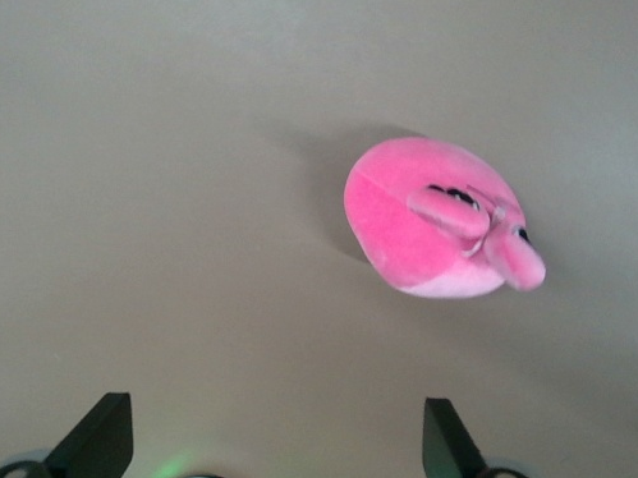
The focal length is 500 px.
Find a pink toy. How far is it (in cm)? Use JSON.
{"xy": [435, 216], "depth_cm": 37.3}
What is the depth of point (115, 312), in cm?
63.3
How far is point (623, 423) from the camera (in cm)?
60.2
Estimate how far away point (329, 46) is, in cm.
52.2
